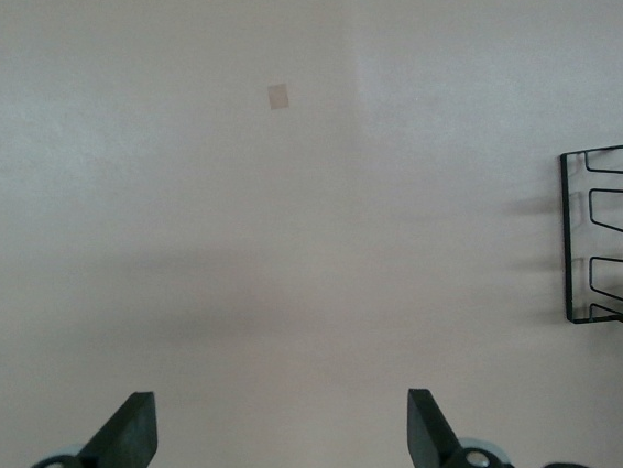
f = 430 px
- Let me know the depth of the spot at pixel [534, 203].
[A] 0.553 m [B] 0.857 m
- A
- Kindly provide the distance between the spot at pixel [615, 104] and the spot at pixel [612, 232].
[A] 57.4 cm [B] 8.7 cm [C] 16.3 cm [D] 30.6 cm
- C
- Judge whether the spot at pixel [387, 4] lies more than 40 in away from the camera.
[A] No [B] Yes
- A
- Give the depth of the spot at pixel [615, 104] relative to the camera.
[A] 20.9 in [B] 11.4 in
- A
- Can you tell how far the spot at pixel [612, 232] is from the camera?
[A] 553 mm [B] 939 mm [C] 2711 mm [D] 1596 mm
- A
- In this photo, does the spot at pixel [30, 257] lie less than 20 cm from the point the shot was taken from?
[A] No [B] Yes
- A
